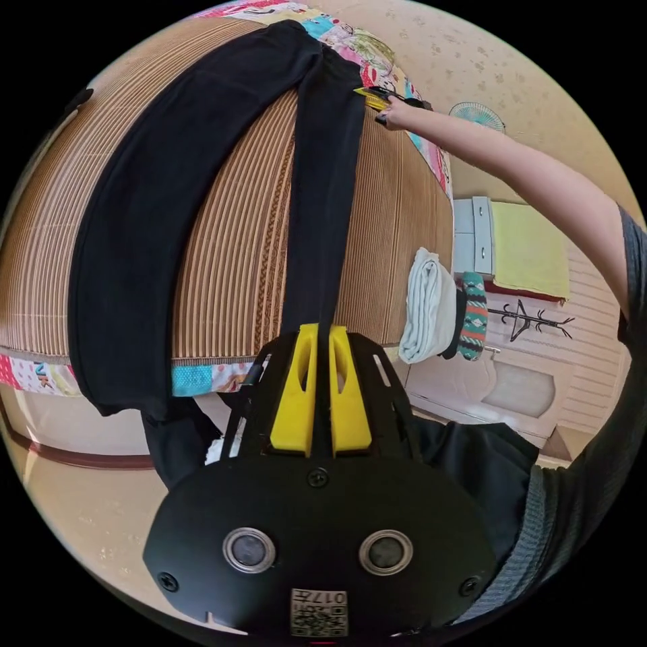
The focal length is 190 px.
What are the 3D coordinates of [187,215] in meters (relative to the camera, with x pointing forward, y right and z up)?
(0.155, -0.156, 0.129)

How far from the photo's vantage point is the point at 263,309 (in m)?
0.25

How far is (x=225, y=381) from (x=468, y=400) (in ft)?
8.08

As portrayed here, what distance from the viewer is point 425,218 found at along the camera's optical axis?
556 mm

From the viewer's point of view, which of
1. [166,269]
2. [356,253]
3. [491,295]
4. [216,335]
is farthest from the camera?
[491,295]

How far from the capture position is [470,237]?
1.33m

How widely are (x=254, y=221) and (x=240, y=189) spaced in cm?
5.0

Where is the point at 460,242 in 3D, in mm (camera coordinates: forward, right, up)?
(1410, 1278, 820)

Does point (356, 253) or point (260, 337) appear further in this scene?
point (356, 253)

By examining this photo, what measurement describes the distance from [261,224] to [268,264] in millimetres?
57

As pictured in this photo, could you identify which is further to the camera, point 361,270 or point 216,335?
point 361,270

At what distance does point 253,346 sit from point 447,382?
2.36 metres

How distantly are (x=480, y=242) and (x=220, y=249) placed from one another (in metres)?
1.98

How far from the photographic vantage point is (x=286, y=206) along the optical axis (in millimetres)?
240

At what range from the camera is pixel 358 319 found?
0.40 metres

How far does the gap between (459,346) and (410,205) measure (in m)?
0.54

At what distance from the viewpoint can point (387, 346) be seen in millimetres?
508

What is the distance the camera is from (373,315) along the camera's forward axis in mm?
434

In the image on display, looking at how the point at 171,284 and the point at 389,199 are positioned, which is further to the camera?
the point at 389,199

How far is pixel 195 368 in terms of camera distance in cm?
20.0

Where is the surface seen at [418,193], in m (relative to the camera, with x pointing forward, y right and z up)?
(0.504, 0.320, 0.467)

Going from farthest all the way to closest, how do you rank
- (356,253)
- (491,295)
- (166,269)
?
(491,295) > (356,253) > (166,269)

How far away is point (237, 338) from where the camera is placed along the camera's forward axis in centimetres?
23.1
